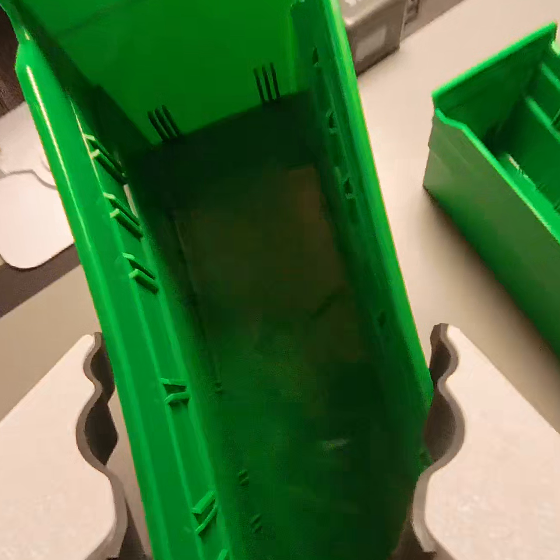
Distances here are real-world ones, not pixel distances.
Prompt: Point <385, 67> and point <54, 282>: distance? Answer in a sentence.
Response: Point <54, 282> lies at a distance from point <385, 67> of about 38.1 cm.

Prompt: depth of point <15, 187> relative to point <139, 181>, how much more
Answer in a sentence.
Response: The difference in camera distance, point <15, 187> minus point <139, 181>, is 24.9 cm.

Prompt: How far away does point <519, 266> sit from the point where this was shot? Answer in a sentence.
Response: Seen from the camera, point <519, 266> lies at a depth of 37.5 cm.

